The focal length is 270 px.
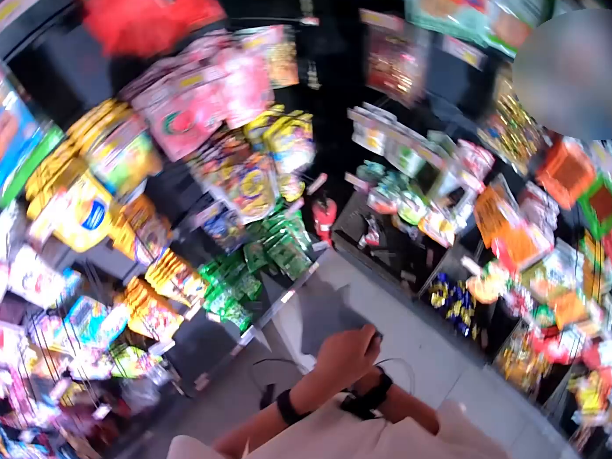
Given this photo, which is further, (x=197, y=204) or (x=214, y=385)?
(x=214, y=385)

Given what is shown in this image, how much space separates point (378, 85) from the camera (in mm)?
750

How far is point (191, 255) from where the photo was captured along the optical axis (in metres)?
1.274

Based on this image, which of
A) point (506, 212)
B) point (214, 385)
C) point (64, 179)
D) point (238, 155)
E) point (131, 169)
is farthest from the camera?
point (214, 385)

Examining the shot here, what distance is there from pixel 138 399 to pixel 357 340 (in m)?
1.434

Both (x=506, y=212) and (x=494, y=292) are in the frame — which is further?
(x=494, y=292)

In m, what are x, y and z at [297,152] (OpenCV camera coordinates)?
(-0.028, -0.276, 0.938)

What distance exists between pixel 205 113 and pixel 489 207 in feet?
3.153

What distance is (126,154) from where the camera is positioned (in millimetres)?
527

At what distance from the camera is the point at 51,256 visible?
0.494 meters

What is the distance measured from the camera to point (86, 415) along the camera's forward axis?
715mm

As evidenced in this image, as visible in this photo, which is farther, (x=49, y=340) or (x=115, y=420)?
(x=115, y=420)

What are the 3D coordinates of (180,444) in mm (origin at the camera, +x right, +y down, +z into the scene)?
(-164, 292, 251)

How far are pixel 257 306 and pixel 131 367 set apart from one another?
2.492 feet

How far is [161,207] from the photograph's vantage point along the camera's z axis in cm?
88.5

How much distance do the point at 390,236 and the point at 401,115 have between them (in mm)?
859

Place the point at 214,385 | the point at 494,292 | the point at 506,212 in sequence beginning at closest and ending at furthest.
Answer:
the point at 506,212 < the point at 494,292 < the point at 214,385

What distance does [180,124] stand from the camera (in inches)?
24.09

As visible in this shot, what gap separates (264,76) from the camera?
0.674 meters

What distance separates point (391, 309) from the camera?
58.30 inches

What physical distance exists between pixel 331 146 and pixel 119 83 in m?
1.452

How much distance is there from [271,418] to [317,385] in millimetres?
93

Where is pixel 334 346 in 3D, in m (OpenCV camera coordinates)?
(0.047, 0.180, 0.391)
